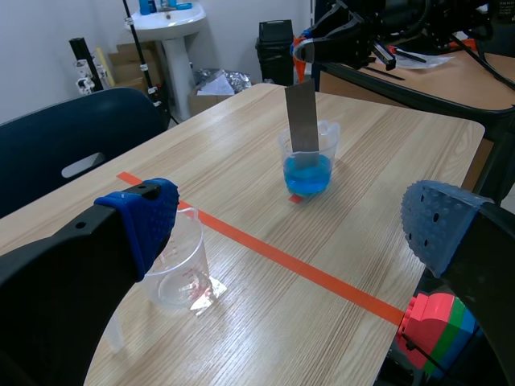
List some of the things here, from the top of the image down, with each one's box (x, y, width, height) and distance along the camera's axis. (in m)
- black tripod stand: [122, 0, 57, 126]; 2.054 m
- white pedestal sink: [132, 2, 74, 119]; 2.108 m
- black trash bin: [256, 20, 38, 66]; 2.278 m
- cardboard box: [117, 41, 50, 39]; 2.350 m
- cardboard box: [109, 50, 54, 34]; 2.310 m
- silver plastic bag: [194, 68, 58, 25]; 2.313 m
- cardboard box: [113, 77, 34, 18]; 2.214 m
- dark blue chair: [0, 88, 167, 130]; 0.683 m
- cardboard box: [188, 88, 44, 29]; 2.303 m
- clear plastic beaker: [278, 121, 62, 75]; 0.483 m
- clear plastic beaker: [141, 207, 71, 101]; 0.316 m
- red green blue block: [396, 294, 80, 85]; 0.304 m

